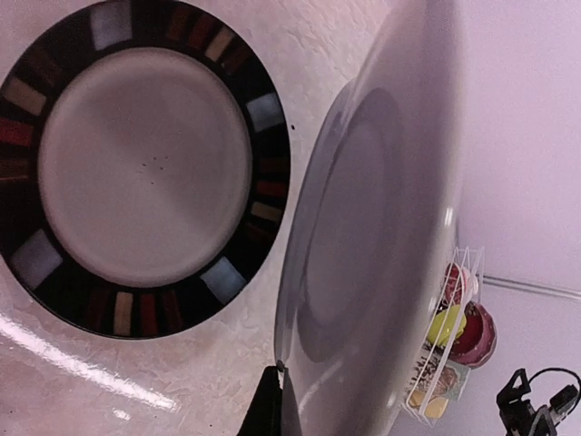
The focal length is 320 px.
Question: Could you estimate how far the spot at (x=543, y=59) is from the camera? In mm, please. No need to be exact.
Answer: 366 millimetres

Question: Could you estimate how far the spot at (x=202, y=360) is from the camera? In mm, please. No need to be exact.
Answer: 252 millimetres

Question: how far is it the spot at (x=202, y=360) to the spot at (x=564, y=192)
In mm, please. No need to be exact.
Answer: 760 millimetres

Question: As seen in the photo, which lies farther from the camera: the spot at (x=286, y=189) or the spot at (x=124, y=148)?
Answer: The spot at (x=286, y=189)

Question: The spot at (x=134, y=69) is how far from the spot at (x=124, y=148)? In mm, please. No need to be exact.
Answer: 52 millimetres

